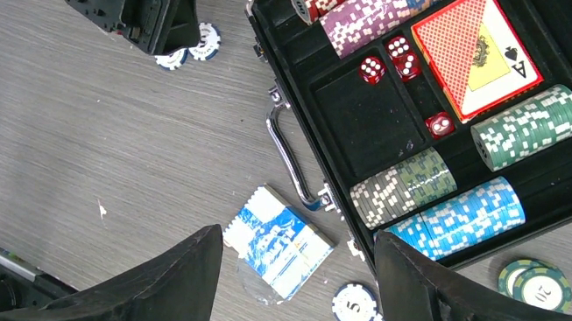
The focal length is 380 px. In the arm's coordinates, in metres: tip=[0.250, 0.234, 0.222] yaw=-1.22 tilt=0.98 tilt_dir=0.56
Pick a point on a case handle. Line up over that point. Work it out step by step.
Case handle: at (313, 200)
Going straight down, the gripper lands at: (360, 229)
Error right in the image: about -0.050 m
Error up in the image: about 0.026 m
Image right, in the arm's axes = (cos(yaw), sin(yaw)) = (cos(-1.22), sin(-1.22)) = (0.344, -0.939)
Image up, in the arm's axes = (-sin(yaw), cos(yaw)) = (0.939, 0.344)
Move = error right * image right + error up * image up = -0.050 * (0.344, -0.939) + 0.026 * (0.939, 0.344) = (0.007, 0.056) m
Goal = tip + move = (0.250, 0.234) + (0.007, 0.056) = (0.257, 0.290) m
Length of the move = sqrt(0.007^2 + 0.056^2) = 0.056 m
Lined up to begin with (within 0.02 m)? 0.056 >= 0.02, so no
